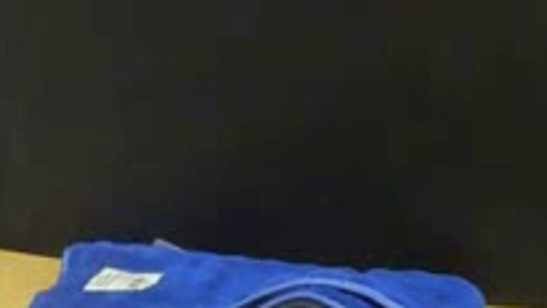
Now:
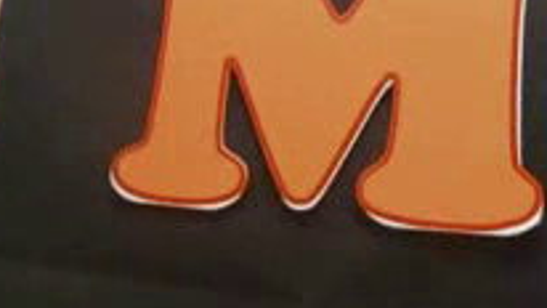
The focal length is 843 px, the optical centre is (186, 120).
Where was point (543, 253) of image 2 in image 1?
out of view
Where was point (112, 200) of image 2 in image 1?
out of view
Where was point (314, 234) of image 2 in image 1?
out of view
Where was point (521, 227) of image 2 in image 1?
out of view
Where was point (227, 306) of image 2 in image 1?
out of view
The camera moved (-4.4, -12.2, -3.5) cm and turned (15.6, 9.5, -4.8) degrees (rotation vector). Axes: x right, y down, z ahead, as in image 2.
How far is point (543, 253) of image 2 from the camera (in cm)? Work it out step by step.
In image 1: out of view, so can't triangulate
Depth by eye ~ 59.8 cm
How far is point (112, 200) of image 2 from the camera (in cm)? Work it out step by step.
In image 1: out of view, so can't triangulate
Depth by eye ~ 70.6 cm
